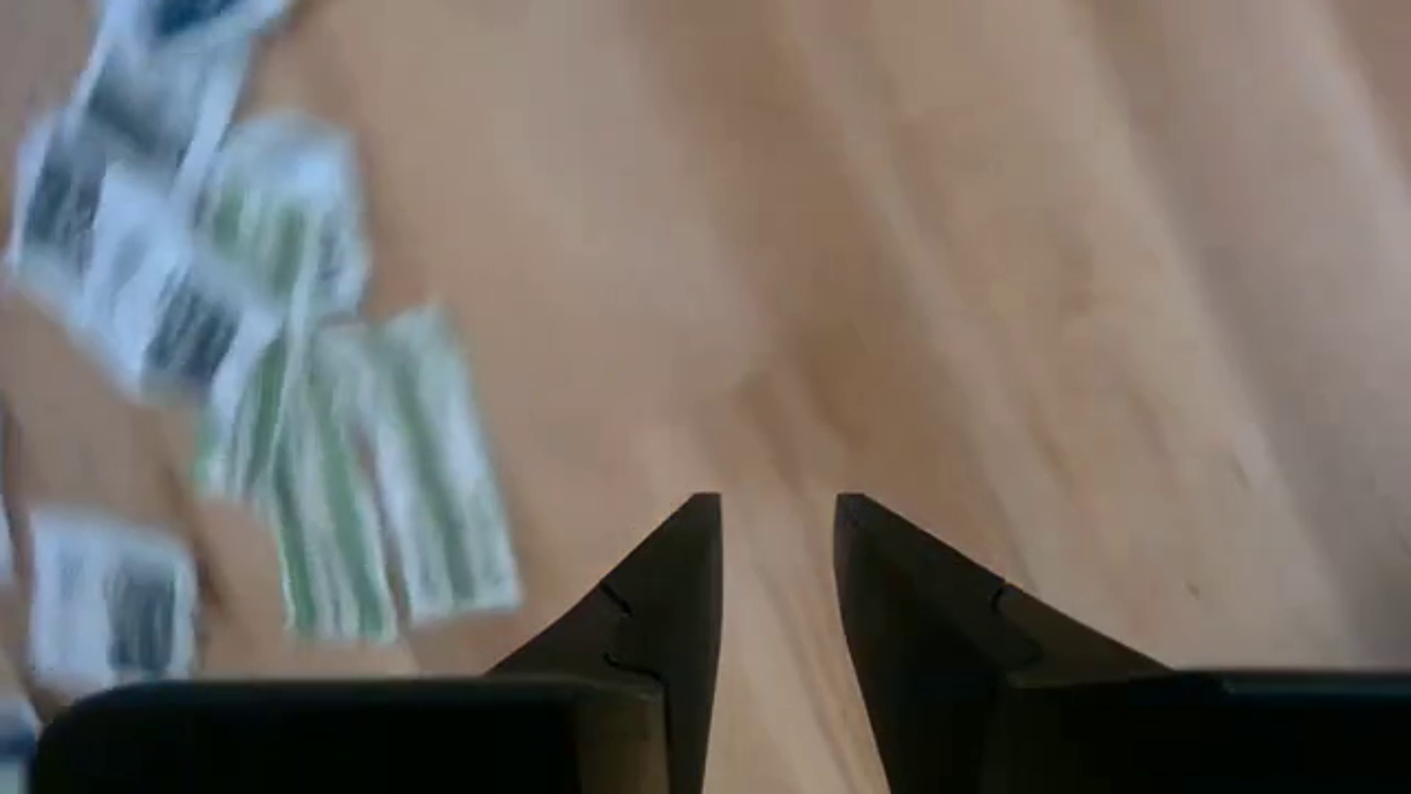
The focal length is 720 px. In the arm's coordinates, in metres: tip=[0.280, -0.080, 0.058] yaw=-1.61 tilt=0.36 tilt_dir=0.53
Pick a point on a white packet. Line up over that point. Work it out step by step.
White packet: at (115, 572)
Going straight down, the gripper lands at: (818, 457)
Error right in the image ≈ -0.209 m
Error up in the image ≈ -0.040 m
Image right, in the arm's axes = (cos(yaw), sin(yaw)) = (cos(-1.61), sin(-1.61)) = (-0.039, -0.999)
Image up, in the arm's axes = (-sin(yaw), cos(yaw)) = (0.999, -0.039)
Move = error right × image right + error up × image up = -0.209 × (-0.039, -0.999) + (-0.040) × (0.999, -0.039) = (-0.032, 0.210) m
New position = tip + move = (0.280, -0.080) + (-0.032, 0.210) = (0.248, 0.130) m
Distance to move = √((-0.032)² + 0.210²) = 0.212 m
Lined up to begin with (within 0.02 m)? 0.212 ≥ 0.02, so no
